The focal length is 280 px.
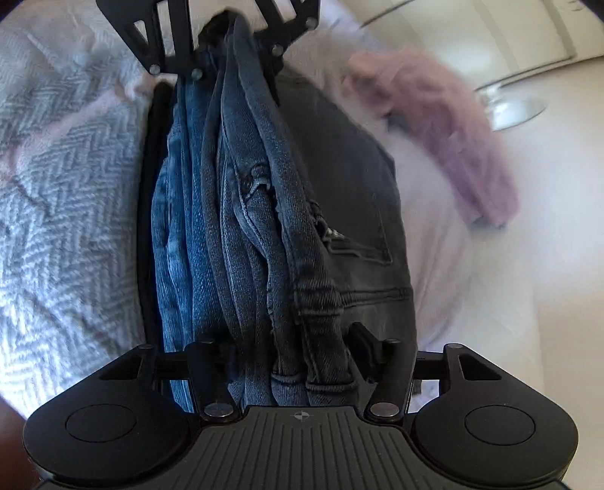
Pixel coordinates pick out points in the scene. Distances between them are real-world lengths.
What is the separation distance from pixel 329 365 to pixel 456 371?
4.8 centimetres

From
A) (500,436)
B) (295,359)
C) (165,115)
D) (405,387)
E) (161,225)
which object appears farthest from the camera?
(165,115)

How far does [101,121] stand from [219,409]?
23.4 cm

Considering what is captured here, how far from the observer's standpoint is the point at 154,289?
17.1cm

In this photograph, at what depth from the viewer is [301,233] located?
10.3 centimetres

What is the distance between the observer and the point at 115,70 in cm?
17.9

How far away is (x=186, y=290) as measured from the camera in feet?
0.41

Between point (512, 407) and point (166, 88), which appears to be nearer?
point (512, 407)

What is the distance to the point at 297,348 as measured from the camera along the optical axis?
0.10 meters

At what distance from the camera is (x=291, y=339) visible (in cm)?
10.5

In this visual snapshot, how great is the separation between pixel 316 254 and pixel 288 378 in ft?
0.16

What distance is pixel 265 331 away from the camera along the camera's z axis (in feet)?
0.35

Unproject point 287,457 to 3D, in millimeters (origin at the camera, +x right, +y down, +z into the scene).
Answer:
(-4, 37, 44)

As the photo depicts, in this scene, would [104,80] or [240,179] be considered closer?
[240,179]

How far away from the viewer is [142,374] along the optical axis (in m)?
0.06

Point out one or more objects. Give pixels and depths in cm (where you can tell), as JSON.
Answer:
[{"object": "pocket", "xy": [359, 211]}, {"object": "jeans", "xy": [257, 211], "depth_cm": 10.7}, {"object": "crumpled purple garment", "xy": [446, 132]}]

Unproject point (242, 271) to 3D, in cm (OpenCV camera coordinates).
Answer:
(-2.5, 0.4, 10.9)

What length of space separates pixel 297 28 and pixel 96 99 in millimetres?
180
